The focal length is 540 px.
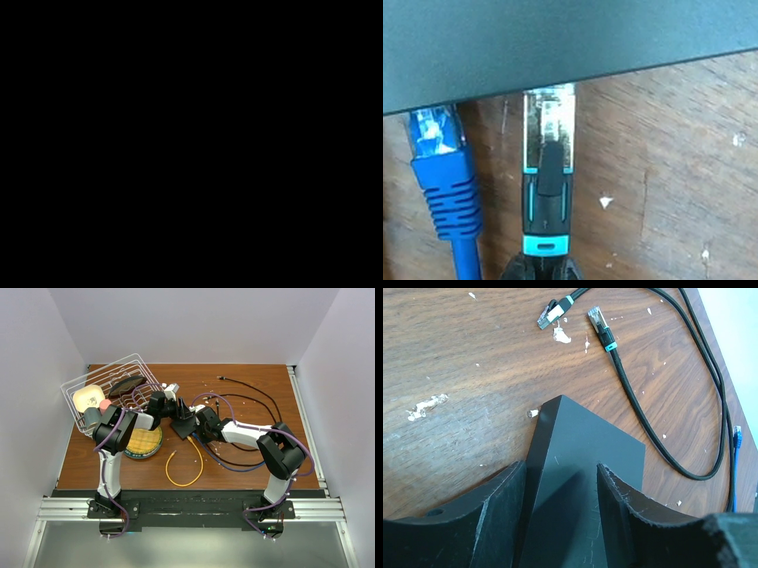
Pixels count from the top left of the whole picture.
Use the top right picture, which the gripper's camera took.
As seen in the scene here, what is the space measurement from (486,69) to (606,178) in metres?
0.051

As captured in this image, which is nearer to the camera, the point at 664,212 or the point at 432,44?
the point at 432,44

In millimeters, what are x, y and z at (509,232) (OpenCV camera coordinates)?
(-17, 26, 146)

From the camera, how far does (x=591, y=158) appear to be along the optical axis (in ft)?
0.470

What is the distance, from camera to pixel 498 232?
0.146 m

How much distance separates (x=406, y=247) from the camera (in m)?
0.147

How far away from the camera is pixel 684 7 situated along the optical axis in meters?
0.107

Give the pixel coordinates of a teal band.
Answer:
(535, 245)

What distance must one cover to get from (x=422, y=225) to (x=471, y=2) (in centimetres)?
6.8

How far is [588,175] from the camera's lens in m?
0.144

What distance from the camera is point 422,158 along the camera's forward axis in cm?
12.8

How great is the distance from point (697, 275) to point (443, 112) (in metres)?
0.083

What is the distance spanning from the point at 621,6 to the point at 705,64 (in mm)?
41

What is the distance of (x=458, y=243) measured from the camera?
13.5 centimetres

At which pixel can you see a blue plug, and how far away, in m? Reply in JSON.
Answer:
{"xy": [439, 160], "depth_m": 0.128}

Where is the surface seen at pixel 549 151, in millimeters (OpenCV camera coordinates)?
(-5, 3, 123)

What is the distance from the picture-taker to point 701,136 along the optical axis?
142 mm

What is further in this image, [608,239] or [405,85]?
[608,239]
